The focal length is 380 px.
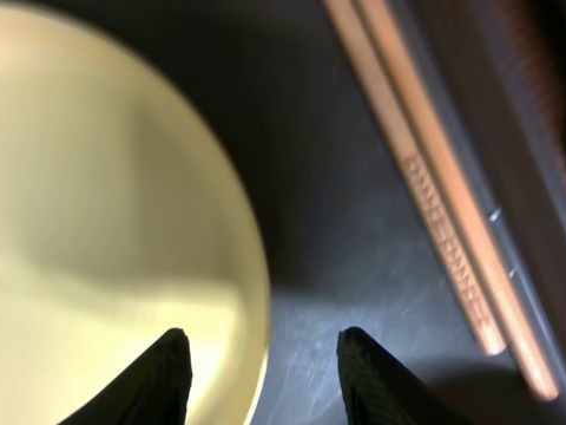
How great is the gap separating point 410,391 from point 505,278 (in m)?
0.080

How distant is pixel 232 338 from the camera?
0.401 ft

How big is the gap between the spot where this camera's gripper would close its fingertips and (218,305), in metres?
0.031

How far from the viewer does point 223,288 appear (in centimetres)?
12.1

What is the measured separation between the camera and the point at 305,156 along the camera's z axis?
12.6cm

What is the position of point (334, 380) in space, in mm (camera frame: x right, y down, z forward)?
(17, 58, 133)

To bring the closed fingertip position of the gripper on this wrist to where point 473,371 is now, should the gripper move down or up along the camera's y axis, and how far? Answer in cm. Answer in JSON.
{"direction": "down", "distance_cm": 2.0}

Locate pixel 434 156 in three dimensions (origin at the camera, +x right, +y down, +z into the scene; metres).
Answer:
(0.047, -0.017, 0.122)

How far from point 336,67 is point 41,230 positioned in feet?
0.359

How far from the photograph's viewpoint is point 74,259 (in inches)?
4.77

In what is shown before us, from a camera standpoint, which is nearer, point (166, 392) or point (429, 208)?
point (166, 392)

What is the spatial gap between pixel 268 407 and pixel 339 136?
0.316 ft

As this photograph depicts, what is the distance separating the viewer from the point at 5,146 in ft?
0.386

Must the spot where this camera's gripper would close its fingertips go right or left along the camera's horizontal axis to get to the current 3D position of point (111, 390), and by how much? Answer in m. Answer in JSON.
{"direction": "left", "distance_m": 0.023}

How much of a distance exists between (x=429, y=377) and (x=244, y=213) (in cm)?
8.5

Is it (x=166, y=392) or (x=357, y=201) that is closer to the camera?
(x=166, y=392)

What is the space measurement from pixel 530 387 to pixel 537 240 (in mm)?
51

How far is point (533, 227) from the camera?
12.5 centimetres

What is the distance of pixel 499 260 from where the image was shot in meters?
0.126

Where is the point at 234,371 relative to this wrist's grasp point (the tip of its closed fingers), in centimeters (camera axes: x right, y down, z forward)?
(-0.9, 1.7, 2.7)

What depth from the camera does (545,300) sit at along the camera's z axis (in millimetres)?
127

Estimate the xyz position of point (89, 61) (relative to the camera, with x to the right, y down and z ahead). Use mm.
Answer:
(-59, -46, 112)

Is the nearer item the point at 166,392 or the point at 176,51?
the point at 166,392

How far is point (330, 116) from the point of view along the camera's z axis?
0.125 m

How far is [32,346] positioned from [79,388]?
0.022 meters
